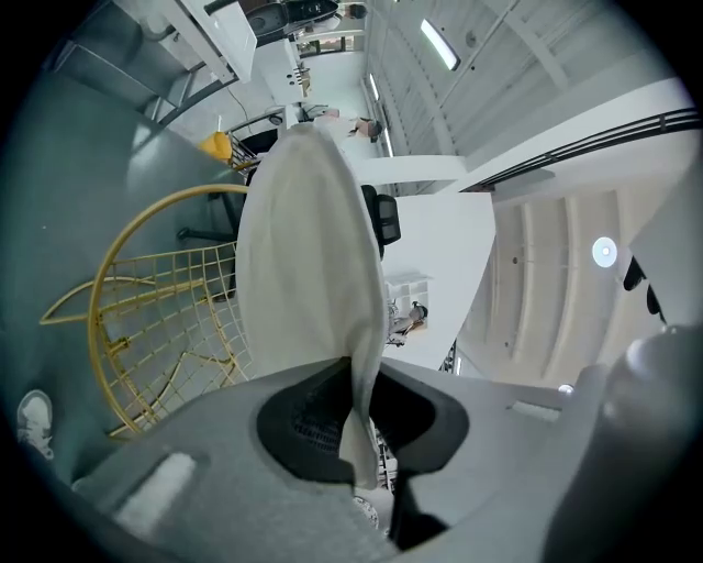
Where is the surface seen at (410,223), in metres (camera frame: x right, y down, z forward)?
(0.938, -0.895, 2.622)

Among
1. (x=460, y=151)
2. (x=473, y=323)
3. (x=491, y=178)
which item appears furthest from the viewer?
(x=473, y=323)

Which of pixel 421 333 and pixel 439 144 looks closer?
pixel 439 144

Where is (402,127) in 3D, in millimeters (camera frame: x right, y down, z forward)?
(1221, -3784, 3241)

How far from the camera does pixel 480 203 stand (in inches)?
102.92

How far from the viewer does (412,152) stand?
326.9cm

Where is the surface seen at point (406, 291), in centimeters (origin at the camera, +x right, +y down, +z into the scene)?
(85.0, 23.4, 258.9)

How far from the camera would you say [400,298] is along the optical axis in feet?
8.524

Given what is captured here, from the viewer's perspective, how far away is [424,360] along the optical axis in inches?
120.49

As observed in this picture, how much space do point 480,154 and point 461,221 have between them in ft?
4.865

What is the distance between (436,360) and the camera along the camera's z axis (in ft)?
10.125

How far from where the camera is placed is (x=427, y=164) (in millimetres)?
1625

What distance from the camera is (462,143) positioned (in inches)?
69.21

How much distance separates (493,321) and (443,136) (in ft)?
20.145

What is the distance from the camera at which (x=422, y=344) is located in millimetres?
2987

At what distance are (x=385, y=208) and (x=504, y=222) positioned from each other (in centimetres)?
564.4

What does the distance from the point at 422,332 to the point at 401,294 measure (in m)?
1.013

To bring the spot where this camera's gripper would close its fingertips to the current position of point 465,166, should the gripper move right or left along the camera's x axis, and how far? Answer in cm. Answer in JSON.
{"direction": "right", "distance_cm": 139.3}

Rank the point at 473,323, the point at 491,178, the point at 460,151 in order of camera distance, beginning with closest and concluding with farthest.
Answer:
the point at 460,151
the point at 491,178
the point at 473,323

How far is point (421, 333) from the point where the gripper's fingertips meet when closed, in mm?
3267

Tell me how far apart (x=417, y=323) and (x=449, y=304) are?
135.5 centimetres

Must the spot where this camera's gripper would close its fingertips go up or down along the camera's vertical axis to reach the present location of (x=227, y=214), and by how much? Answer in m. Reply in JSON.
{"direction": "up", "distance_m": 0.421}

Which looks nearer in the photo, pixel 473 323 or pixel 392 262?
pixel 392 262

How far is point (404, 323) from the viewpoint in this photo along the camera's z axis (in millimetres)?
1880

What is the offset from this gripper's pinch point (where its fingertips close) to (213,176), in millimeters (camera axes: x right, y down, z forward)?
(-860, -667, 627)

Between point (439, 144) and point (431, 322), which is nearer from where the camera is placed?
point (439, 144)

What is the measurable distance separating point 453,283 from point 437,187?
1.717 meters
